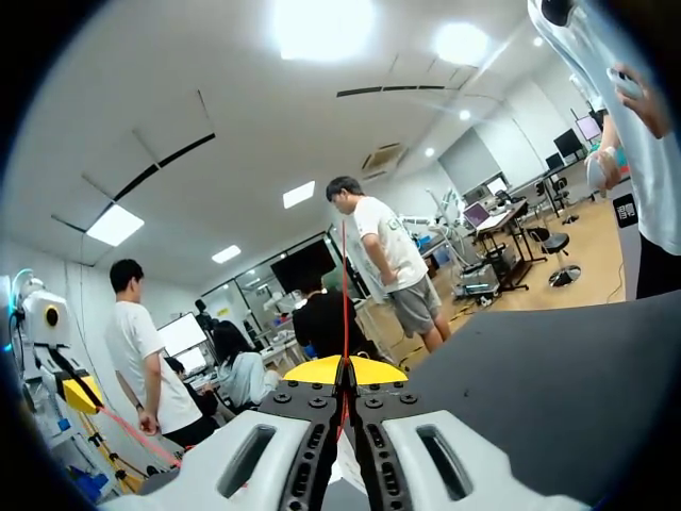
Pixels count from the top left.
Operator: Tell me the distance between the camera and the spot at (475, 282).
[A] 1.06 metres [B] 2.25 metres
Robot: B
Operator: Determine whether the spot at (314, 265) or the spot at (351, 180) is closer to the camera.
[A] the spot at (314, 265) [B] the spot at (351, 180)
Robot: B
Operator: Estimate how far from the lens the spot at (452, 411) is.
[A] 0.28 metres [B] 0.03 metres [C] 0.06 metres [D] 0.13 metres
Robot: A
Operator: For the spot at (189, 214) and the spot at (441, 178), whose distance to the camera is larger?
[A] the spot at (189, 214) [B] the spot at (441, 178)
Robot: B
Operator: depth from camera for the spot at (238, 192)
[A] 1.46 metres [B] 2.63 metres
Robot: B
